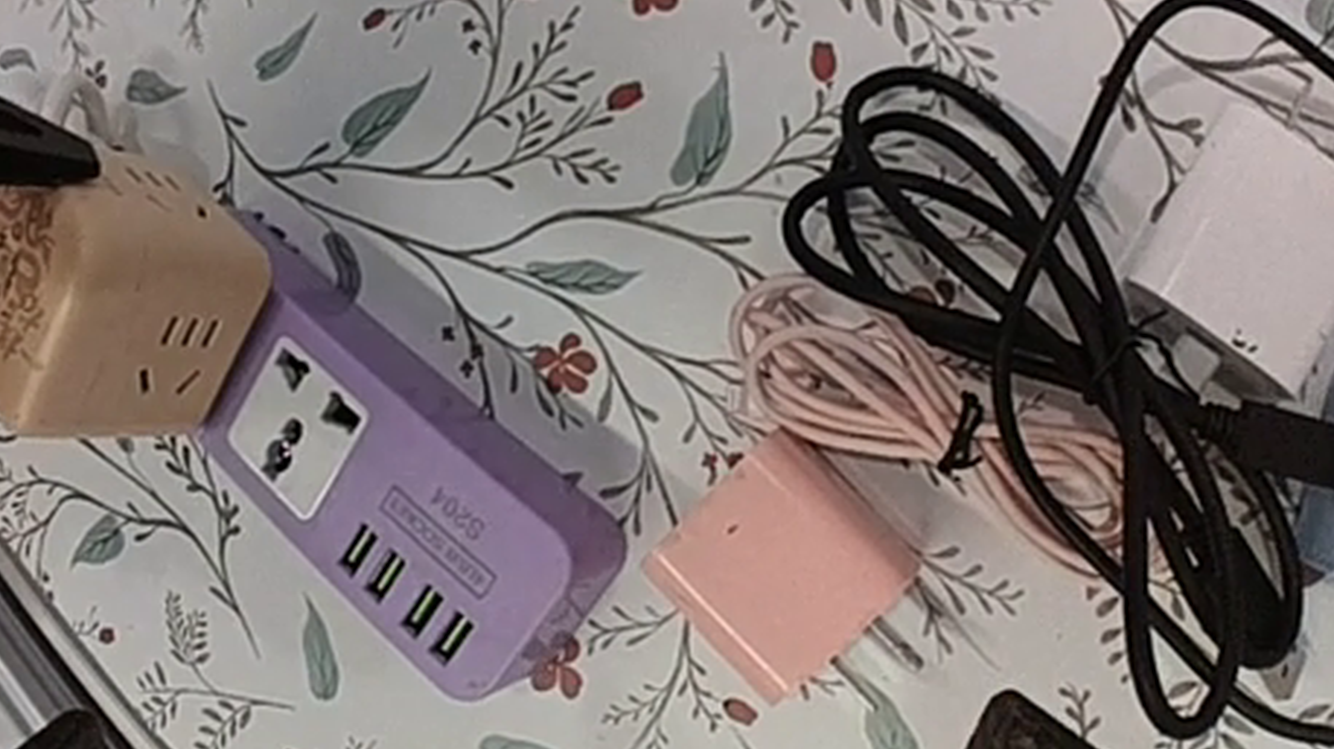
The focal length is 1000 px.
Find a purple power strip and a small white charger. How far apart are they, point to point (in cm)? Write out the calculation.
Purple power strip: pixel (423, 511), depth ≈ 21.7 cm
Small white charger: pixel (1259, 249), depth ≈ 14.8 cm
Difference in the image plane ≈ 16.8 cm
Depth difference = 21.7 - 14.8 = 6.9 cm
Distance = sqrt(difference in the image plane^2 + depth difference^2) = sqrt(16.8^2 + 6.9^2) = 18.2 cm
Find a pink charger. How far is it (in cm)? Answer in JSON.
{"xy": [787, 569], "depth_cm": 18.3}
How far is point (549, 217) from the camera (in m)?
0.246
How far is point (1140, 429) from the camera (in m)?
0.145
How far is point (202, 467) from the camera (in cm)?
29.0
